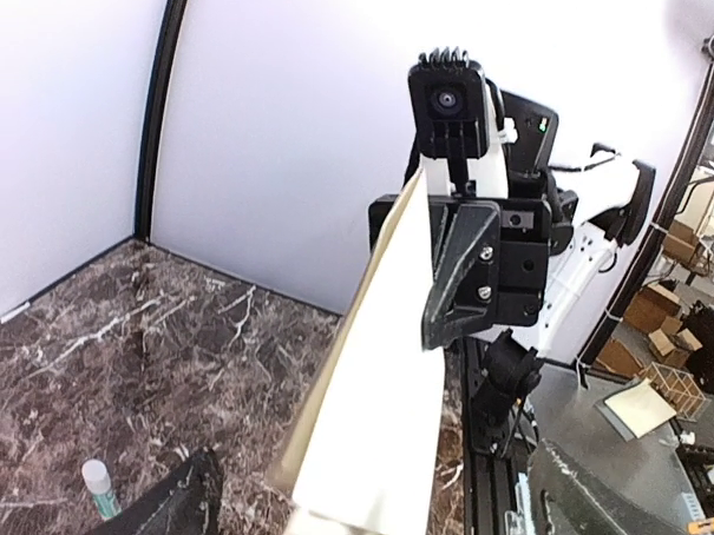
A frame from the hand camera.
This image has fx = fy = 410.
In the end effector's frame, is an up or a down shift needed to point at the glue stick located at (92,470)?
down
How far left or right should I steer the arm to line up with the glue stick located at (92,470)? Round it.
9 inches to the left
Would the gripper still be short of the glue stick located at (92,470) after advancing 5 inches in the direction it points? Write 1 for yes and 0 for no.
0
